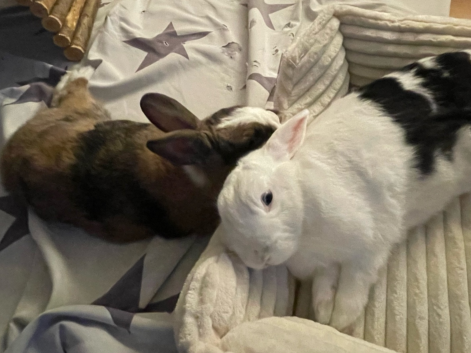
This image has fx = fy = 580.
depth reading for the brown rabbit at (129, 164) ... 677 mm
sensor-to-point (50, 220) distance ... 726 mm
point (455, 230) camera depth ... 667 mm
